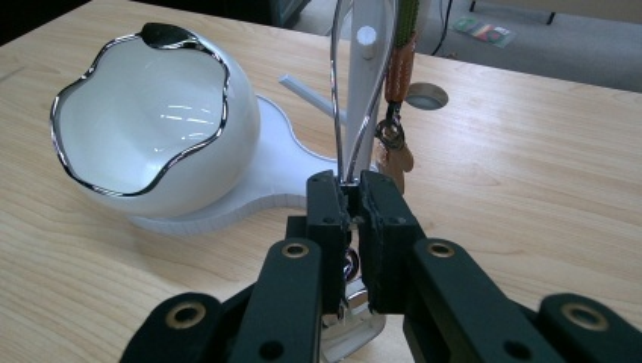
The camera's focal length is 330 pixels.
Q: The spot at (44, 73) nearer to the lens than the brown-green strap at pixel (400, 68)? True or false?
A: false
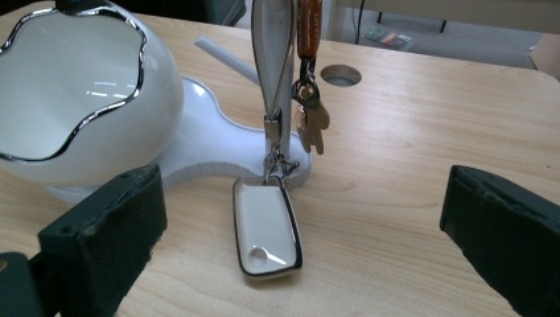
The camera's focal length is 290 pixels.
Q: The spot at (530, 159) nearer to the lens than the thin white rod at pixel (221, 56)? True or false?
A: false
